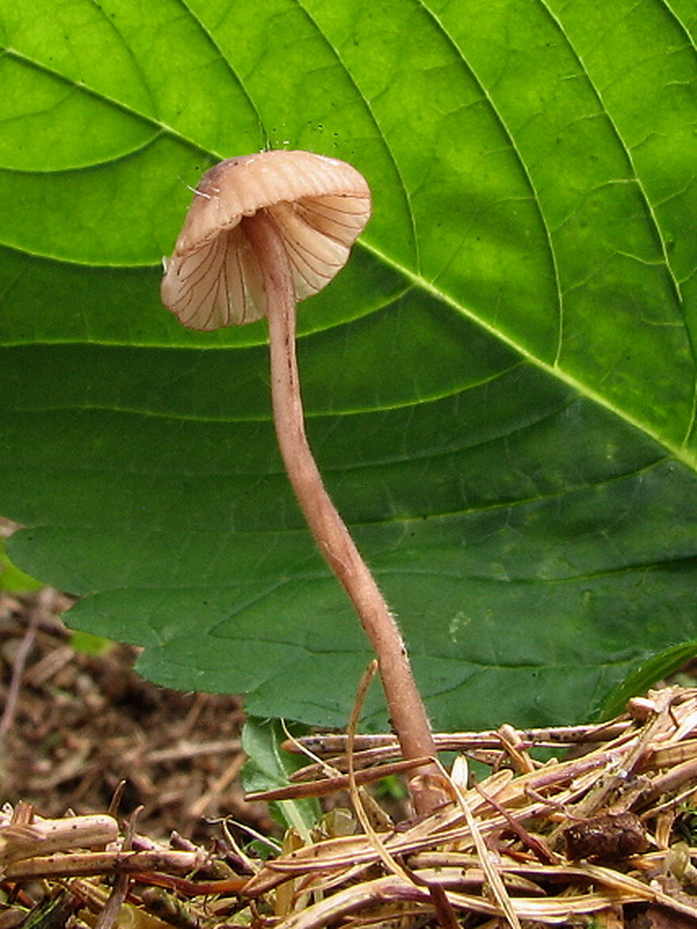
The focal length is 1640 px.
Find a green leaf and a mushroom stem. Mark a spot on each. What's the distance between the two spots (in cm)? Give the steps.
Green leaf: pixel (276, 773), depth ≈ 16.9 cm
Mushroom stem: pixel (329, 515), depth ≈ 15.2 cm
Offset in the image plane ≈ 2.8 cm
Depth offset = 16.9 − 15.2 = 1.7 cm
Distance = √(offset in the image plane² + depth offset²) = √(2.8² + 1.7²) = 3.3 cm
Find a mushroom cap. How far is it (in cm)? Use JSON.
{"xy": [228, 251], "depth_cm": 16.7}
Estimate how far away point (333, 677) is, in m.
0.169
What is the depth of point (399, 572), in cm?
17.3
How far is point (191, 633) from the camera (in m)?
0.171
